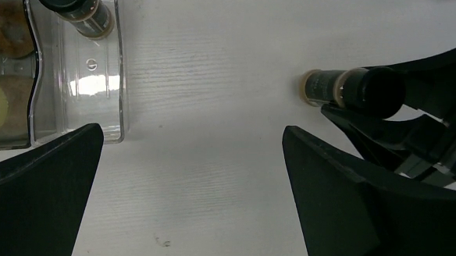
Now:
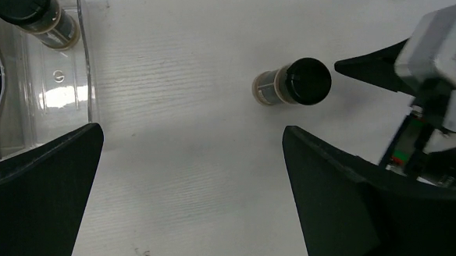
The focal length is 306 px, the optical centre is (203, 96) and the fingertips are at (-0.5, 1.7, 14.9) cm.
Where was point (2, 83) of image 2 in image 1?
[39, 69]
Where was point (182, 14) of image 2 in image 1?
[215, 8]
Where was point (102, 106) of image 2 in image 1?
[132, 96]
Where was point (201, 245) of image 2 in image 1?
[220, 240]
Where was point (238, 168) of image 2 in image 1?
[262, 166]
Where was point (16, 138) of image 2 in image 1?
[50, 122]
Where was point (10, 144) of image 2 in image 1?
[44, 128]
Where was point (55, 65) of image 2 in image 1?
[89, 53]
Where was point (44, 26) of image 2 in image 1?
[82, 15]
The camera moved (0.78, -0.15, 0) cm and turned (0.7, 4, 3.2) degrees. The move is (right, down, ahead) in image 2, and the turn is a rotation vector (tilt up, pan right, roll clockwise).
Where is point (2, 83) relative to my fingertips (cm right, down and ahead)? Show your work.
In image 1: (39, 69)
Lens distortion: small
With the camera's turn undone = (39, 69) rotated by (-0.7, -4, -3.2) degrees = (9, 82)
Disparity in x = 9 - 2 = 7 px, too small to triangulate
Depth by eye ~ 27.3 cm
Right of the camera ~ -18.2 cm
Down from the camera ~ -1.1 cm
Offset = (right, down, depth) - fingertips = (-18.2, -1.1, 27.3) - (-0.5, 1.7, 14.9) = (-17.7, -2.8, 12.4) cm
If I closed now, would that point be between the fingertips? no
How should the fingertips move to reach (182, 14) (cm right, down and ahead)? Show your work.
In image 1: (215, 8)
Lens distortion: small
With the camera's turn undone = (215, 8) rotated by (-0.7, -4, -3.2) degrees = (189, 12)
Disparity in x = 189 - 182 = 7 px, too small to triangulate
Depth by eye ~ 34.7 cm
Right of the camera = (x - centre x) * depth / focal length = (182 - 203) * 34.7 / 306 = -2.4 cm
Down from the camera = (y - centre y) * depth / focal length = (14 - 96) * 34.7 / 306 = -9.3 cm
Offset = (right, down, depth) - fingertips = (-2.4, -9.3, 34.7) - (-0.5, 1.7, 14.9) = (-1.9, -11.0, 19.8) cm
If I closed now, would that point be between the fingertips? no
